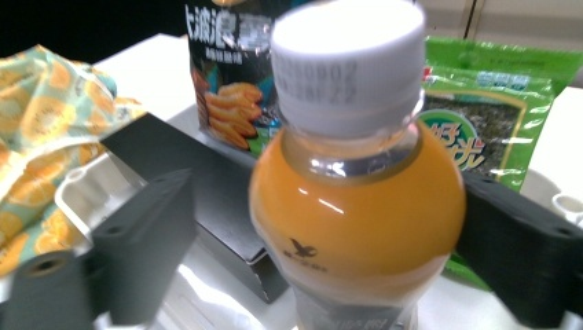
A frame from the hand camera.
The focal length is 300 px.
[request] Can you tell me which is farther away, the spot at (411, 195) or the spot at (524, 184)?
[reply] the spot at (524, 184)
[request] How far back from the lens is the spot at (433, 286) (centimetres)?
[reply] around 17.7 centimeters
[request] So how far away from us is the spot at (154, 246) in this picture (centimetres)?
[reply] around 6.9 centimeters
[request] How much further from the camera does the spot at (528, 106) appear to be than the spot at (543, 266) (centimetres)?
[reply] around 12.0 centimeters
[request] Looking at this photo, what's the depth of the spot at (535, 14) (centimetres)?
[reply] around 109.8 centimeters
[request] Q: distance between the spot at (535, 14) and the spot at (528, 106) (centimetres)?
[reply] around 129.8 centimeters
